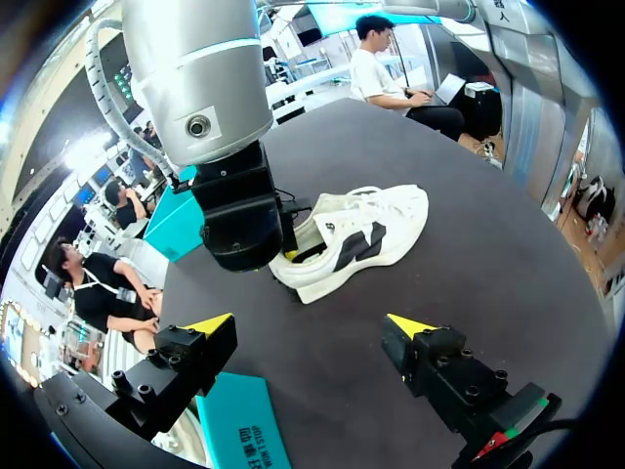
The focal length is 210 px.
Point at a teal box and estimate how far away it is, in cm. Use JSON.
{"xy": [177, 222], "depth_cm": 48.3}
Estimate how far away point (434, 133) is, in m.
0.485
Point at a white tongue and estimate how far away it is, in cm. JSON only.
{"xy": [328, 222], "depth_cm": 28.7}
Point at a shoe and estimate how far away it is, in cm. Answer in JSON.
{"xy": [358, 230], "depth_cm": 28.0}
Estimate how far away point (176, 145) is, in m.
0.105
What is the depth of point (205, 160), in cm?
12.0
